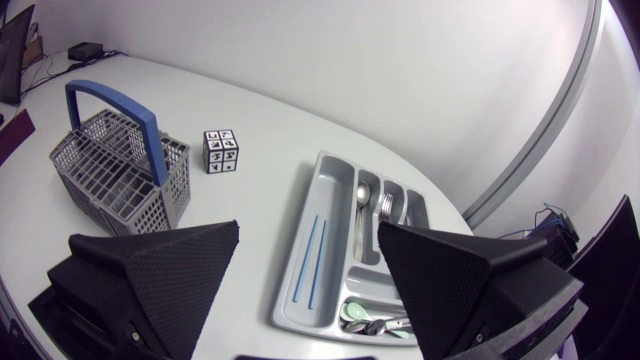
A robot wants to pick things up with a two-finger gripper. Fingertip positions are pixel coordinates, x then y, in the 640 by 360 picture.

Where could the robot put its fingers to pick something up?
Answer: [[197, 151], [241, 153]]

